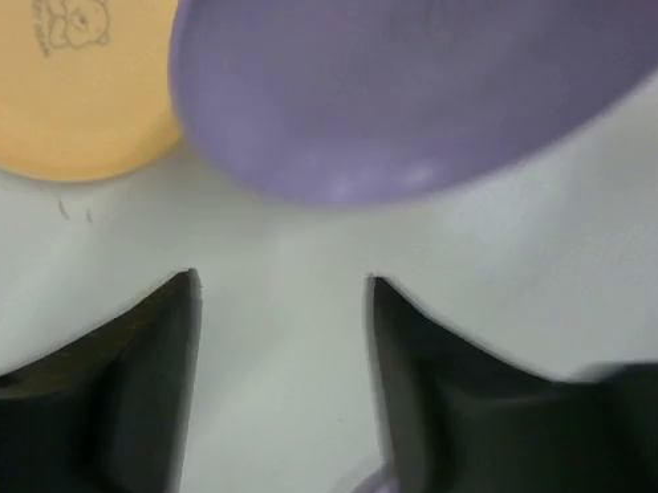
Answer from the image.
- the pale orange plate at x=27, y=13 depth along approach from the gripper tips (mm): 212
- sideways offset of the pale orange plate from fingertips (mm): left: 160
